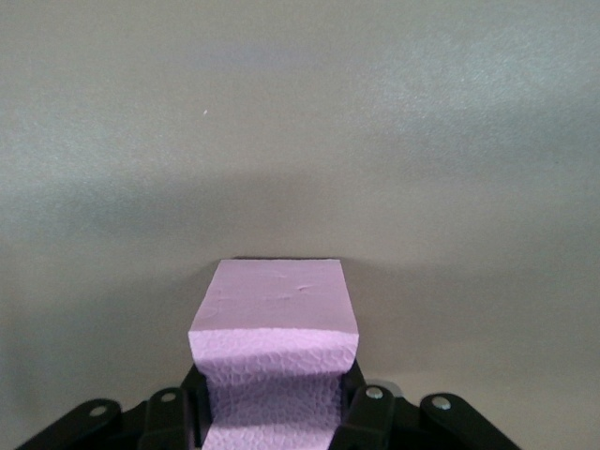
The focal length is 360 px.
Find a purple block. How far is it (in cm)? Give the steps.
Position in the image: (274, 333)
Edges: (192, 354), (354, 354)
Span in pixels = 354 - 192 = 162 px
Physical span: about 5.4 cm
Depth = focal length * physical span / span in pixels = 360 * 5.4 / 162 = 12.0 cm
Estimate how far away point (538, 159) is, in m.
0.171
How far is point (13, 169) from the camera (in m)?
0.182
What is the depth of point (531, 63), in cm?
16.3
